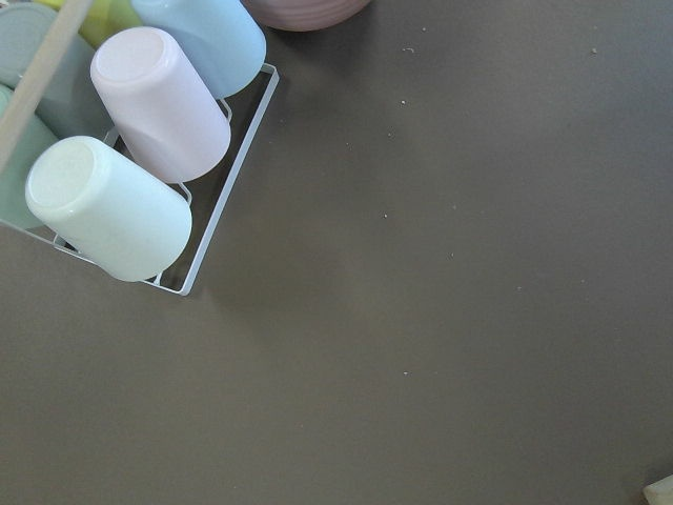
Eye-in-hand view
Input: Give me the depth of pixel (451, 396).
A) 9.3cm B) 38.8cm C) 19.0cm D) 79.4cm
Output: B
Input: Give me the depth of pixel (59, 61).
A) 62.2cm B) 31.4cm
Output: B
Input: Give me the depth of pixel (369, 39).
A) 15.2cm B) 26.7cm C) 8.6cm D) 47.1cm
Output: D
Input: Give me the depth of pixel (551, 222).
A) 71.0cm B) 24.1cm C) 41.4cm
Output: C
